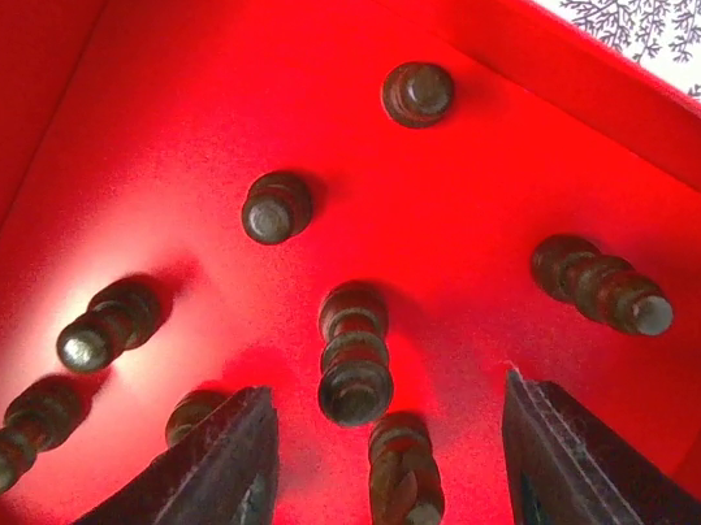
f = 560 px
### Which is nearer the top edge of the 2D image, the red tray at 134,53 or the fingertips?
The red tray at 134,53

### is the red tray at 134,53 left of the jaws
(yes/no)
Yes

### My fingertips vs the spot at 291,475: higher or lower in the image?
Higher

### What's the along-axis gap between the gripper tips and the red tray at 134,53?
About 0.055m

